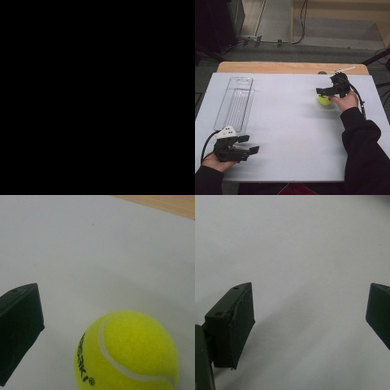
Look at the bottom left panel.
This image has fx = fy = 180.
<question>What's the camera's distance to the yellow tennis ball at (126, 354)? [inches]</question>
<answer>3.4</answer>
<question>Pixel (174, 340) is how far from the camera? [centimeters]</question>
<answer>14.3</answer>
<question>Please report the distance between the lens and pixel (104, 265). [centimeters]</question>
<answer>19.1</answer>
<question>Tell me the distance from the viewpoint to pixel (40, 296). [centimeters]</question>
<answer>19.3</answer>
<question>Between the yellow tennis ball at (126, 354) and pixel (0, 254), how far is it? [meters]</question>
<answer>0.213</answer>
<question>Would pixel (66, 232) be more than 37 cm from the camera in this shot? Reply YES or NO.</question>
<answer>NO.</answer>
